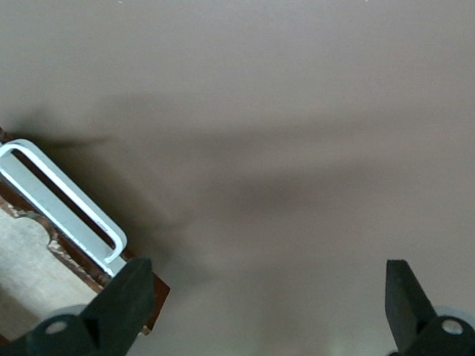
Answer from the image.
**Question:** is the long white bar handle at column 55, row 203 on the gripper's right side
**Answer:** no

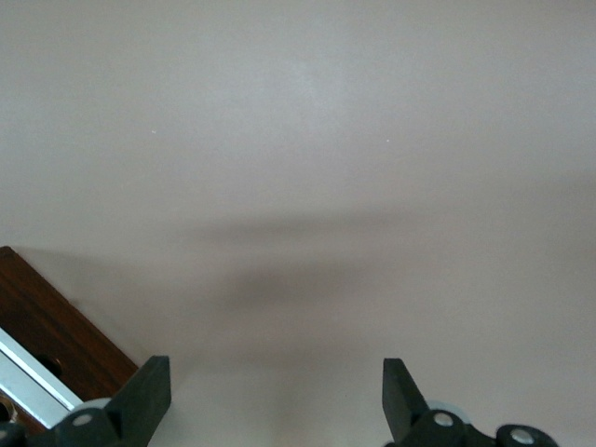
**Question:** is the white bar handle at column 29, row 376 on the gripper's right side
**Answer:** no

